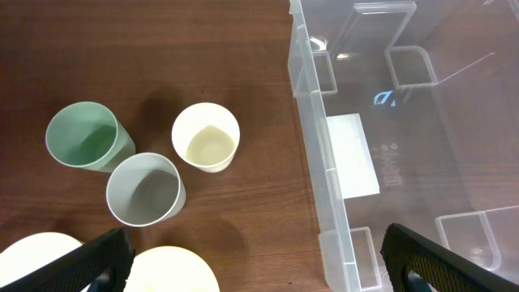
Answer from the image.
### Would the small cream round cup at (144, 187) be on the left or right hand side of a person looking over the camera's shoulder?
left

### Fill the blank with right or left so the sentence is incorrect for the camera view: 'The gripper is not to the ___ of the pale green cup at (89, 142).'
right

